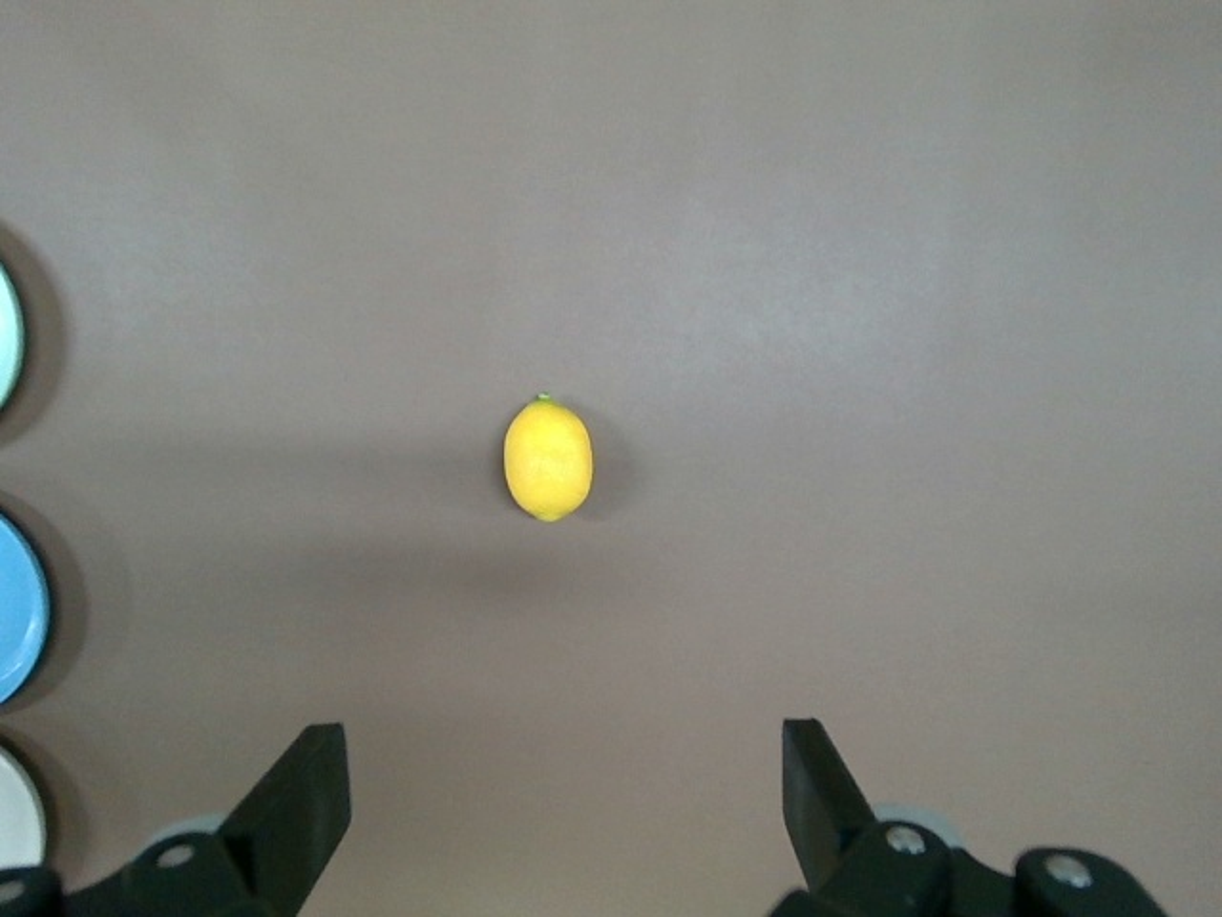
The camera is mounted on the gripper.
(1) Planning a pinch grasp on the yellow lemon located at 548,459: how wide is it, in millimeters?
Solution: Close to 78 millimeters.
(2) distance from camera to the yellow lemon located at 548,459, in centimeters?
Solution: Depth: 51.8 centimeters.
